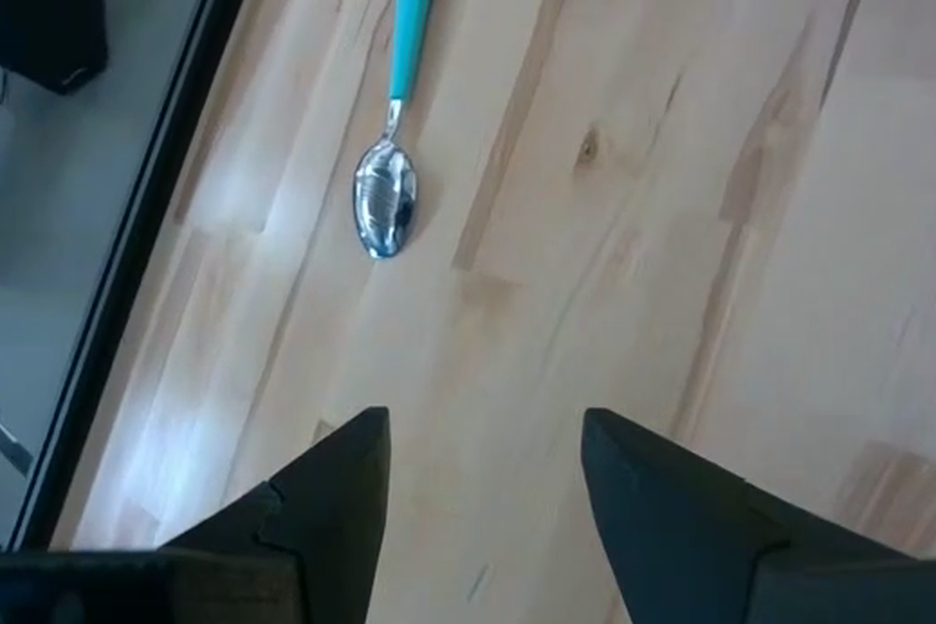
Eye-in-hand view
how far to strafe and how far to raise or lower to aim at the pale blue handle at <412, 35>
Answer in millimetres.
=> left by 23, up by 97
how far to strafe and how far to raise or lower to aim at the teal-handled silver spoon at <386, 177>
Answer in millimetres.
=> left by 35, up by 27
